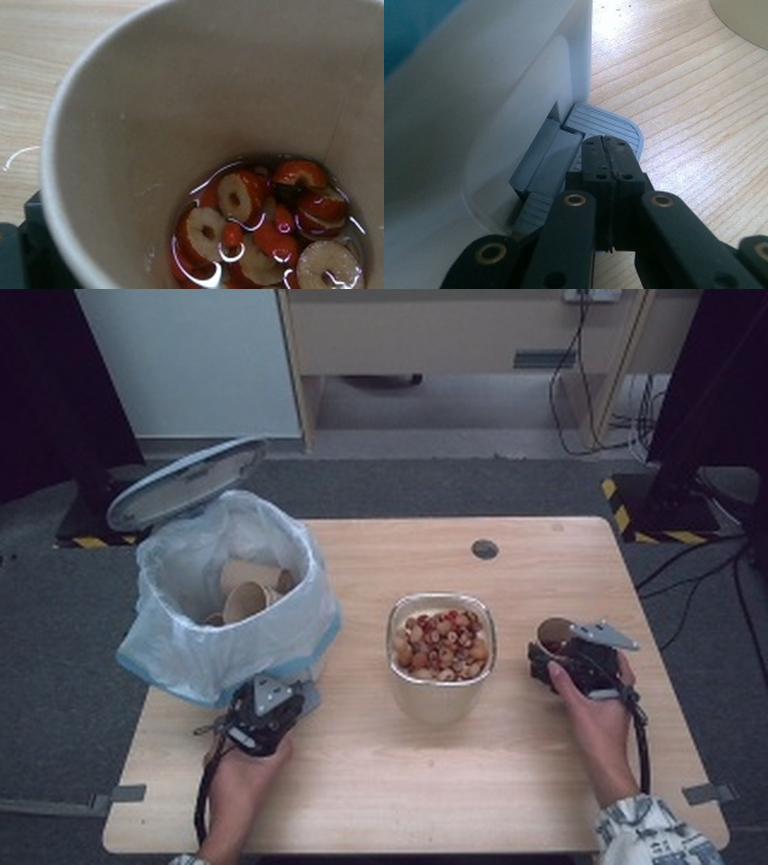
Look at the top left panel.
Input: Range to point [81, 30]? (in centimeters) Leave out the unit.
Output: 21.8
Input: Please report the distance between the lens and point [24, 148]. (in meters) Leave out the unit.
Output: 0.171
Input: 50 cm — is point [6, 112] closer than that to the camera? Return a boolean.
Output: True
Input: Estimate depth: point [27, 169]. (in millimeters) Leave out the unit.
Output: 164
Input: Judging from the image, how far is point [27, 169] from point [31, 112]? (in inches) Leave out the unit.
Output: 1.3
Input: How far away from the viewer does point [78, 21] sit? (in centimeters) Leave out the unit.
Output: 22.4
